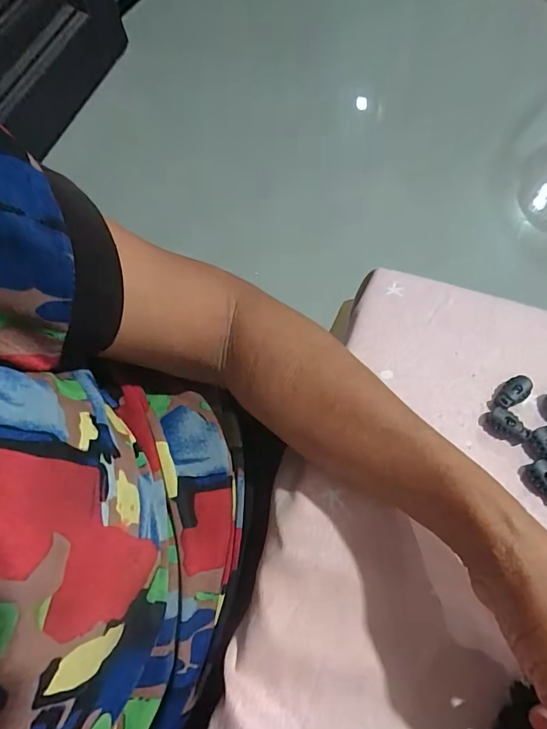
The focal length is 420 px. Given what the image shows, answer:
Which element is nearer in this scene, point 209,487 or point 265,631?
point 265,631

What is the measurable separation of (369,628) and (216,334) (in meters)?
0.194

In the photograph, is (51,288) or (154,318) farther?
(154,318)

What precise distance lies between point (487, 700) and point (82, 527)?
0.743ft

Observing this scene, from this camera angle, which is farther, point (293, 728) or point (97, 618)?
point (293, 728)

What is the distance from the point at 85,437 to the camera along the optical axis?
0.194m

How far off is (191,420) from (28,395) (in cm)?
11.9

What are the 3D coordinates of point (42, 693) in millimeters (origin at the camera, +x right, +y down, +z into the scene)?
(-84, 123, 151)

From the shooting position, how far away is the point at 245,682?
0.698ft

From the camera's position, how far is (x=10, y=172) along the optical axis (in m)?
0.186

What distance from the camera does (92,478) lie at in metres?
0.185

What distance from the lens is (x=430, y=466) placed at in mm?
194

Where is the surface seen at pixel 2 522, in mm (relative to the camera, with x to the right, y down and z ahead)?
(-93, 58, 152)

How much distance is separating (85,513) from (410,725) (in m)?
0.199

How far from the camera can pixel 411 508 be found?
8.34 inches

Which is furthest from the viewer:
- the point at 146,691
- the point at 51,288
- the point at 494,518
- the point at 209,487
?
the point at 209,487

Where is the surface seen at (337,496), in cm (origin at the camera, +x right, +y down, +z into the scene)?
(4.3, 8.9, 25.8)

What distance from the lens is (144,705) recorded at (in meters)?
0.210

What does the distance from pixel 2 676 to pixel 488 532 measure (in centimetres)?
19.2

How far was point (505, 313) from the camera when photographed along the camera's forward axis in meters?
0.306

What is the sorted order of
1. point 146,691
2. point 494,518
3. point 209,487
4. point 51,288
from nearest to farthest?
point 494,518
point 51,288
point 146,691
point 209,487

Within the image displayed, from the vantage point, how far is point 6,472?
0.161 metres

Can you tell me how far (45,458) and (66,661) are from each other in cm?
7.8
